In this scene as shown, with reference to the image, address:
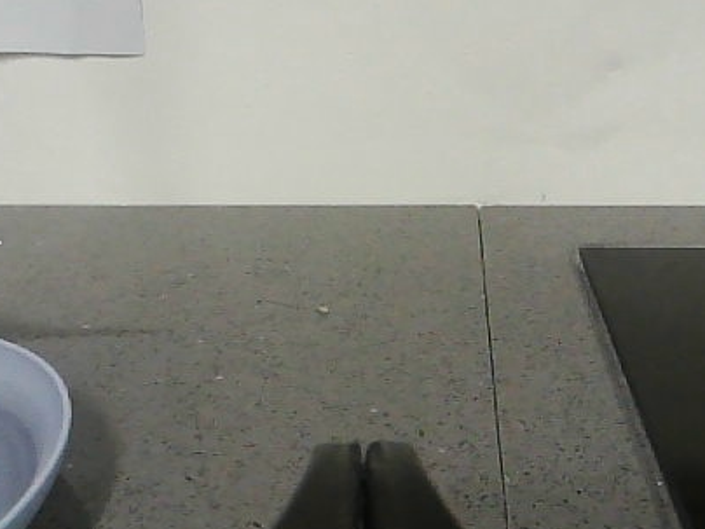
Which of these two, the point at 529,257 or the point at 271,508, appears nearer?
the point at 271,508

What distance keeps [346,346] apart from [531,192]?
0.858 feet

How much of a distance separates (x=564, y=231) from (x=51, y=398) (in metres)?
0.37

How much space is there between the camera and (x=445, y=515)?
3.76 inches

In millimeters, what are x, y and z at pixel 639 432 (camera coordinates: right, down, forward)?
(118, 69, 355)

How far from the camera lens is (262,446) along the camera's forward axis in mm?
359

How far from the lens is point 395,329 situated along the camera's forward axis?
459 mm

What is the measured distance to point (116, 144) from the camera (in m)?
0.66

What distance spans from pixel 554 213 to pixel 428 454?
12.74 inches

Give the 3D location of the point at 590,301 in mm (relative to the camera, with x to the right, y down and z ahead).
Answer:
(133, 20, 484)

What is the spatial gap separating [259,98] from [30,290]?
216 millimetres

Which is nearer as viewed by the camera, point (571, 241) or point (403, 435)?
point (403, 435)

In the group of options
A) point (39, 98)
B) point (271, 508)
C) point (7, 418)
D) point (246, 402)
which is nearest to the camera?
point (271, 508)

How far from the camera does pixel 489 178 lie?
643mm

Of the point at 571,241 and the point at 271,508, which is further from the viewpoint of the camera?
the point at 571,241

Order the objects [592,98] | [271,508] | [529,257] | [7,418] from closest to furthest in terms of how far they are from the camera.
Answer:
[271,508] → [7,418] → [529,257] → [592,98]

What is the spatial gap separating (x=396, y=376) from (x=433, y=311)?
78 millimetres

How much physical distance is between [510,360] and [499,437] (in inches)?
2.75

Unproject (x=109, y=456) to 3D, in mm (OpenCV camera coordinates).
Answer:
(-99, 79, 357)

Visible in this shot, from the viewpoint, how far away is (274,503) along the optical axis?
1.055ft

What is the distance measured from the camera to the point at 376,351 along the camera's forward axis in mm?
434

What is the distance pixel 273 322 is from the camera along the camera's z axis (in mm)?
473

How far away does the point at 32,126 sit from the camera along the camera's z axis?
2.187 ft
